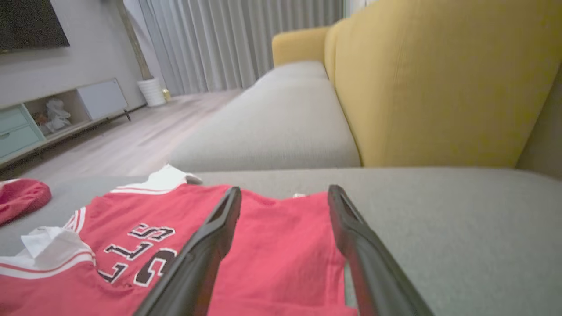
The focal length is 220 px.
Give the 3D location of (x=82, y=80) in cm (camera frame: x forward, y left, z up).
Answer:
(239.8, 229.3, 109.4)

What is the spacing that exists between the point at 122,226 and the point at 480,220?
18.07 inches

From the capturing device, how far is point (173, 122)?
2.274m

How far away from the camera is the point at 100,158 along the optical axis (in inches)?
65.58

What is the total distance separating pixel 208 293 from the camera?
70 mm

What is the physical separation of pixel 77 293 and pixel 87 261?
37mm

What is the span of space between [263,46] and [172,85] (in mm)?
1768

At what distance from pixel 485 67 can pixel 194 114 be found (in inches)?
101.01

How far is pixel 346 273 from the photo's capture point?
20.4cm

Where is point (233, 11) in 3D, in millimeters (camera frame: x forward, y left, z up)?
(3138, 702, 2427)

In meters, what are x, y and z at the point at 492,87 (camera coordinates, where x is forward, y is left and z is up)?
(0.364, -0.374, 0.156)

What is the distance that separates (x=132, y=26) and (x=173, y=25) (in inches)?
25.81

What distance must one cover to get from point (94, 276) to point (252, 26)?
381.8 centimetres

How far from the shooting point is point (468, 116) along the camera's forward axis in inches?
15.56

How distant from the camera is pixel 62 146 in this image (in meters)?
2.115

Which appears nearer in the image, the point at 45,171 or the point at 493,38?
the point at 493,38

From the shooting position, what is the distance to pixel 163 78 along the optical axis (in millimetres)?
3768

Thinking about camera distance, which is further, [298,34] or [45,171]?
[298,34]

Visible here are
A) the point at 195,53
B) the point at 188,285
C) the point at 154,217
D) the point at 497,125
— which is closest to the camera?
the point at 188,285

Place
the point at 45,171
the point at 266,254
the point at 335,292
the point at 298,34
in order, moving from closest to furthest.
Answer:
the point at 335,292 < the point at 266,254 < the point at 45,171 < the point at 298,34

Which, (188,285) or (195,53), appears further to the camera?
(195,53)

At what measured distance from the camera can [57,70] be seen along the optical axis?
2139 millimetres

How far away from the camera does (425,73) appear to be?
0.376 meters
